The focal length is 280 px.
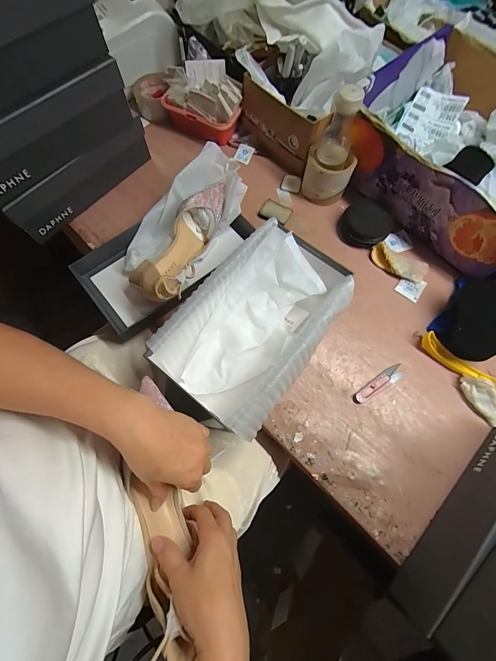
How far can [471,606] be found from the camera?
29.2cm

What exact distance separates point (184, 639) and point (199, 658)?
32 millimetres

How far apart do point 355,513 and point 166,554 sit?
0.887 feet

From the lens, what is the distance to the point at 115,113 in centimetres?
50.0

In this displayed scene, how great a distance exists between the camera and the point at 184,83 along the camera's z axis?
0.567 metres

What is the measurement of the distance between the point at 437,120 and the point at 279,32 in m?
0.375

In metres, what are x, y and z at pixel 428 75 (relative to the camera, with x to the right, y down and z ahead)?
(0.376, -0.530, 0.591)

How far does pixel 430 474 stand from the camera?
435mm

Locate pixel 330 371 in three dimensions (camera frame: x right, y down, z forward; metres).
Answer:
(0.141, 0.070, 0.482)

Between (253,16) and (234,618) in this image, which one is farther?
(253,16)

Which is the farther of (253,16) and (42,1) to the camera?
(253,16)

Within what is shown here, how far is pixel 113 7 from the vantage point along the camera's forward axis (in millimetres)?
585

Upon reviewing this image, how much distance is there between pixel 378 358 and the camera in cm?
49.3

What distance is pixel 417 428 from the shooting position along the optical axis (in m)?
0.455

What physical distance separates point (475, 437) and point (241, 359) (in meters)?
0.388

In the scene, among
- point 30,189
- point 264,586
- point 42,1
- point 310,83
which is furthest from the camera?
point 264,586

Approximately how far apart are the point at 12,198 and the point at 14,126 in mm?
101

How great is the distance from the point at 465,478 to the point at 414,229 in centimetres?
44.1

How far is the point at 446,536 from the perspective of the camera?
379 mm

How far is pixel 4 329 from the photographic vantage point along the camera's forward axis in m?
0.285

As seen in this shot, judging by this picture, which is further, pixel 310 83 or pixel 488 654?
pixel 310 83

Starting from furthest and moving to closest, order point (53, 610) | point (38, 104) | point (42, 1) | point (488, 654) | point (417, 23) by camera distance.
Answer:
point (417, 23) > point (38, 104) > point (42, 1) > point (488, 654) > point (53, 610)

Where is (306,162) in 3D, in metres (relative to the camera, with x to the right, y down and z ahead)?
(0.117, -0.340, 0.575)
